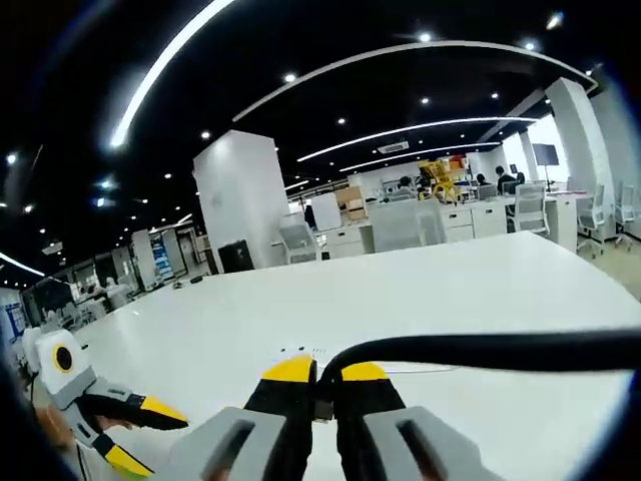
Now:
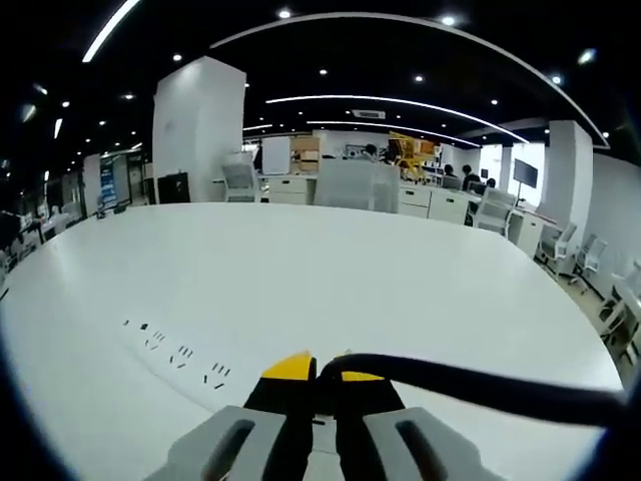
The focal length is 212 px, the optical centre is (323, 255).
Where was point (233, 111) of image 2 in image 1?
[273, 175]
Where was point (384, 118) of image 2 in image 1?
[408, 147]
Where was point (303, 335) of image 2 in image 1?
[408, 328]
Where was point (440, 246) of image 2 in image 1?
[480, 258]
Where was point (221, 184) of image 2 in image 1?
[281, 246]
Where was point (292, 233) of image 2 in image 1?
[375, 277]
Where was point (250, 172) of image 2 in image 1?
[306, 231]
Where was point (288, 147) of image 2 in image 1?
[335, 202]
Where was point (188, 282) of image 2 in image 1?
[318, 320]
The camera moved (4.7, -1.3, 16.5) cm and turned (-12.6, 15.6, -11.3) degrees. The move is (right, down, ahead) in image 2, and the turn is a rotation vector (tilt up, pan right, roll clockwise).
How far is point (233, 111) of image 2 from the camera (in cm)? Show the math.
Match in image 1: (273, 175)
Lens distortion: too large to triangulate
Depth ≈ 236.6 cm
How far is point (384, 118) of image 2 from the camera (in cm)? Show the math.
Match in image 1: (408, 147)
Lens distortion: too large to triangulate
Depth ≈ 446.1 cm
